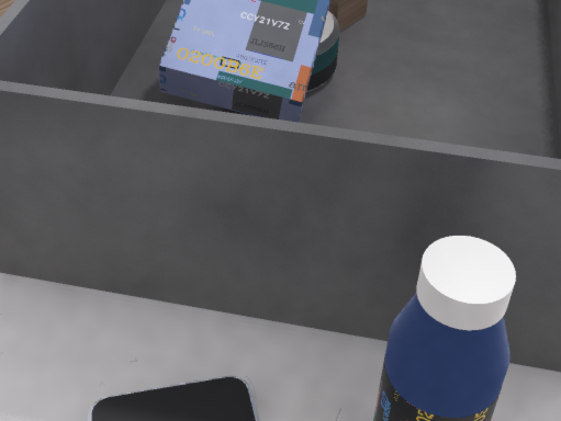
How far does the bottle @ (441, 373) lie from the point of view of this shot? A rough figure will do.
11 inches
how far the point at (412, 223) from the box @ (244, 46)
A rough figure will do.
7 inches
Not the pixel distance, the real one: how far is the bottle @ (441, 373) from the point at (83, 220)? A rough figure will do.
8 inches
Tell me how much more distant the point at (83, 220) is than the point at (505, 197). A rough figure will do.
2 inches
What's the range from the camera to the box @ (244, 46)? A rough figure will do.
20 inches
